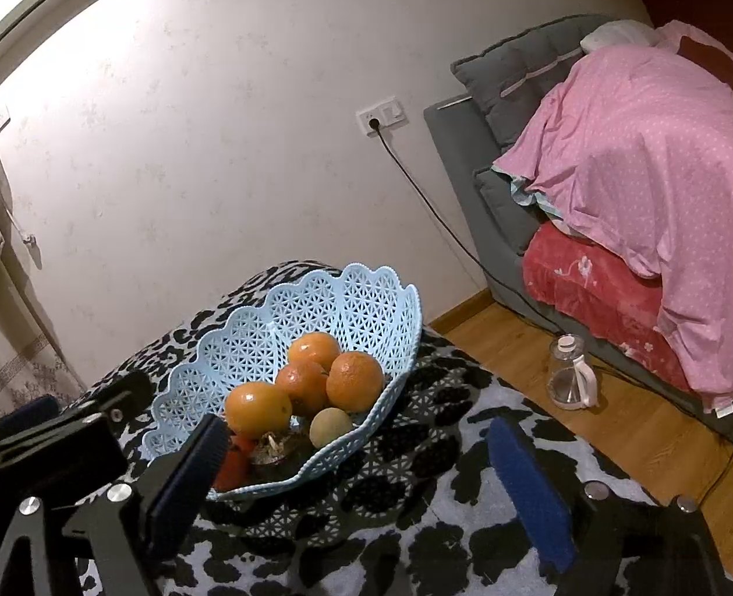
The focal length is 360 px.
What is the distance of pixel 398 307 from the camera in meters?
0.25

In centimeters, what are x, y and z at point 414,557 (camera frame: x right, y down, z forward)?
(2.2, 11.3, 12.7)

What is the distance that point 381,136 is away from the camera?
1237 millimetres

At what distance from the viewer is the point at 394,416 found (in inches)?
8.49

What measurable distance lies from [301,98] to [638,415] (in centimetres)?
146.9

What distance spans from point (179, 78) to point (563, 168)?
1290mm

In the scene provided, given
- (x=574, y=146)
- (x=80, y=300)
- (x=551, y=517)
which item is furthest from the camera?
(x=80, y=300)

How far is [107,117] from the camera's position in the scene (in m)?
0.90

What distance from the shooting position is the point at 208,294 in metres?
1.20

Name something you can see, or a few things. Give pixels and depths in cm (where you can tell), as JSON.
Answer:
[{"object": "wall socket", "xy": [382, 115], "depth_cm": 121.4}, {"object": "pink blanket", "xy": [661, 184]}, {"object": "clear jug", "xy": [571, 374]}, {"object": "oranges", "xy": [307, 383], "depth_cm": 22.4}, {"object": "wooden floor", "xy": [650, 435], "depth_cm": 68.2}, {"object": "basket", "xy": [359, 301], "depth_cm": 29.1}]

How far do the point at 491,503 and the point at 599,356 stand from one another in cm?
107.5

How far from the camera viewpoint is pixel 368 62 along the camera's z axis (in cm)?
113.9

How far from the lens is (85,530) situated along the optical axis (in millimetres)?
48

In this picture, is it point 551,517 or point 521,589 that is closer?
point 551,517

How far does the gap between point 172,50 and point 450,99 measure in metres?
1.07

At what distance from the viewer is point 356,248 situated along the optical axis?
1.32m

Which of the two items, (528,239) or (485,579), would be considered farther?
(528,239)

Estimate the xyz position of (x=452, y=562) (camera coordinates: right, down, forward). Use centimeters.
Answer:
(3.7, 11.0, 11.7)
